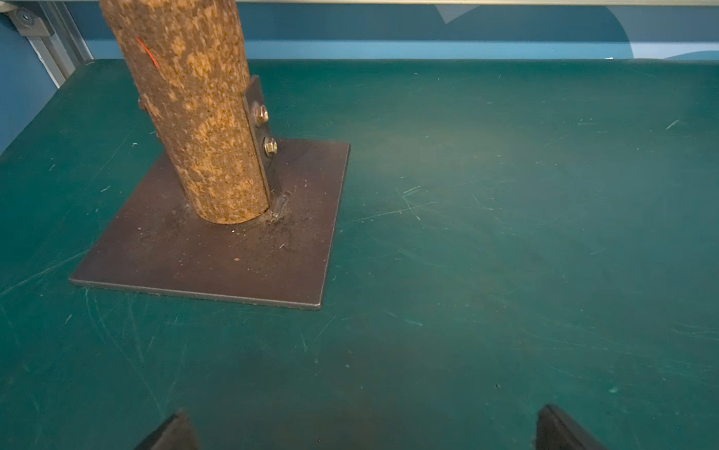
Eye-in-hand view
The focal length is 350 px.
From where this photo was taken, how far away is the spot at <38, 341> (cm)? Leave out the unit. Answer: 18.0
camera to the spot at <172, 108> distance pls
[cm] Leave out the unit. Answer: 16.3
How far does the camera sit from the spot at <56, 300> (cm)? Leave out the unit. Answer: 19.4
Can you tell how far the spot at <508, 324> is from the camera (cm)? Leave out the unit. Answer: 18.8
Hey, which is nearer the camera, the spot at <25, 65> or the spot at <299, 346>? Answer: spot at <299, 346>
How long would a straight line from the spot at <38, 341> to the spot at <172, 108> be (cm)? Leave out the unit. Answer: 13.3
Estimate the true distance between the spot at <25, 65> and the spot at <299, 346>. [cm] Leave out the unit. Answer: 40.7
